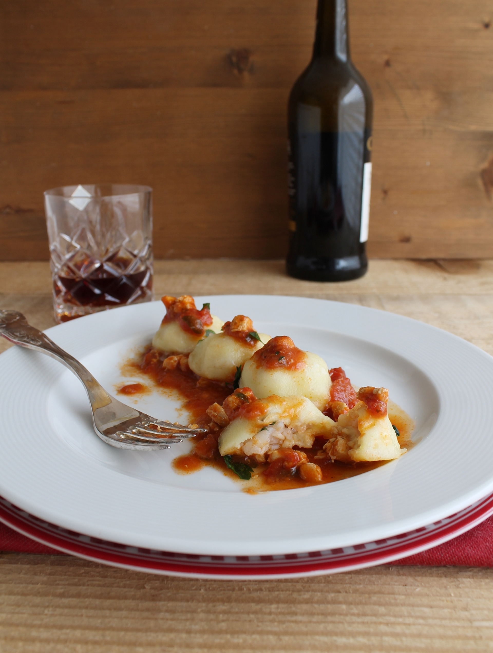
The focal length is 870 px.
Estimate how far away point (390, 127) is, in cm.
82.6
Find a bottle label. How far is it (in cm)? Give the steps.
Position in the image: (366, 202)
Endpoints: (363, 242), (368, 162)
Apparent size = √((368 - 363)² + (242 - 162)²) = 80 px
True size ≈ 6.9 cm
Depth = focal length · true size / apparent size = 870 · 6.9 / 80 = 75.0 cm
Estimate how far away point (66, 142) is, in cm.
83.8
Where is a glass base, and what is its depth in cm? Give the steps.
Position in the image: (80, 311)
Endpoints: (55, 313), (153, 297)
Apparent size = √((153 - 55)² + (313 - 297)²) = 99 px
True size ≈ 7.8 cm
Depth = focal length · true size / apparent size = 870 · 7.8 / 99 = 68.5 cm
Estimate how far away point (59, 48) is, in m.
0.806
